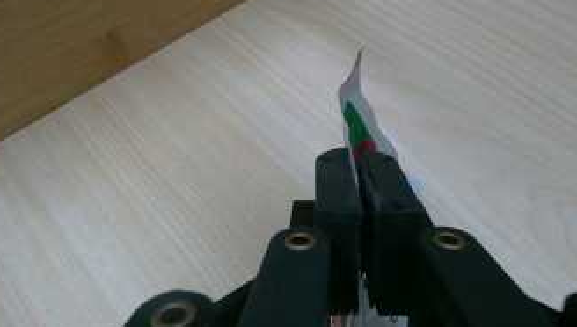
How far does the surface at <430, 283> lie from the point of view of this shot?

About 2.5 in.

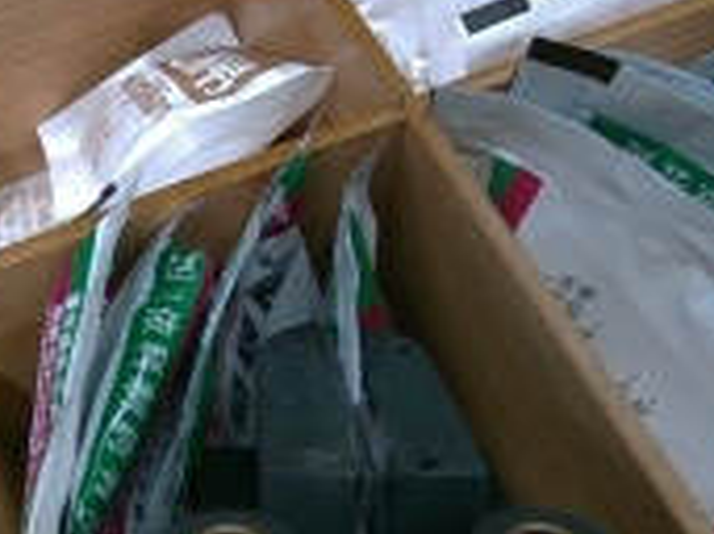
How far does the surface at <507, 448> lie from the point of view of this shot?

About 4.7 in.

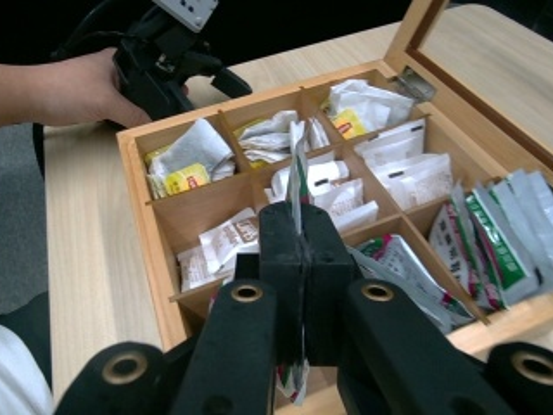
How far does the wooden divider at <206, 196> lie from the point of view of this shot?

About 9.8 in.

